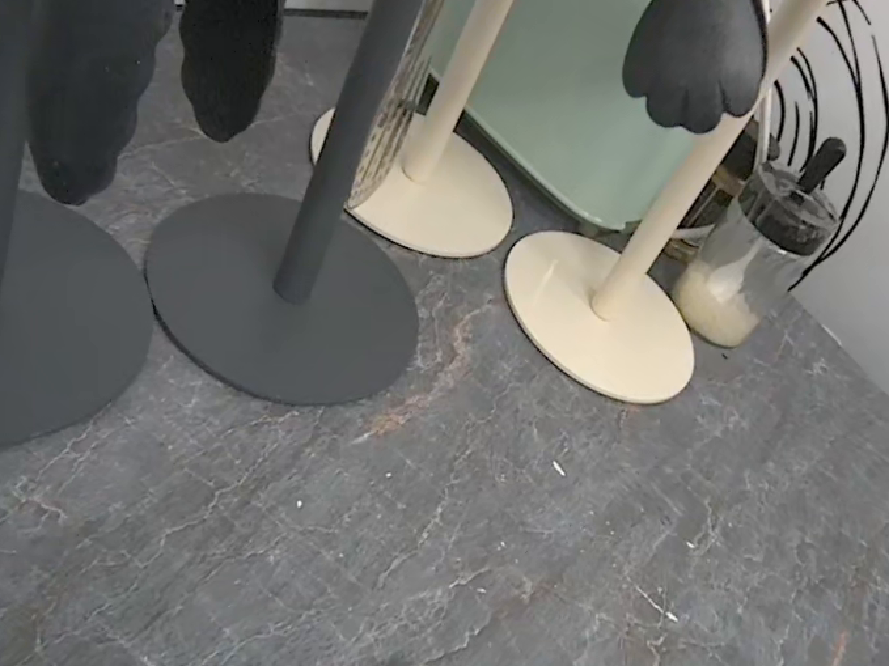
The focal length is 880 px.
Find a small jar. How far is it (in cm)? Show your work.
Position in the image: (778, 223)
Endpoints: (713, 229), (791, 285)
Span in the image = √((791 − 713)² + (285 − 229)²) = 96 px
Physical span ≈ 6.2 cm
Distance from the camera = focal length × physical span / span in the image = 880 × 6.2 / 96 = 56.8 cm
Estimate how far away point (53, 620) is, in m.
0.304
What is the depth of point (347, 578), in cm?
36.7
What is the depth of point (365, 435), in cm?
42.3
